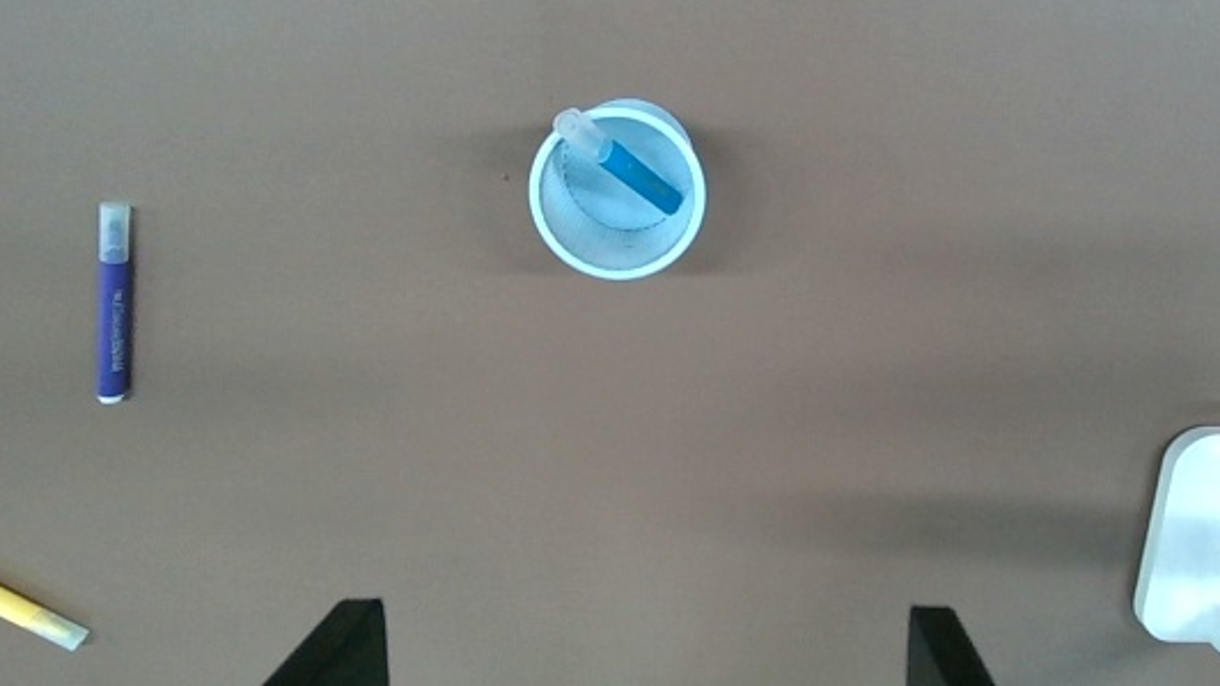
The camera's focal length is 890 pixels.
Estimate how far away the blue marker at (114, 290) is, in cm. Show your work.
Real size ≈ 13.1 cm
Opposite edges: (114, 203), (114, 402)
Size in the image = 402 - 203 = 199 px
Depth = focal length * real size / size in the image = 890 * 13.1 / 199 = 58.6 cm
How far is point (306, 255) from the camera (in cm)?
55.8
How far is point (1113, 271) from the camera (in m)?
0.58
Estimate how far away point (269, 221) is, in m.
0.55
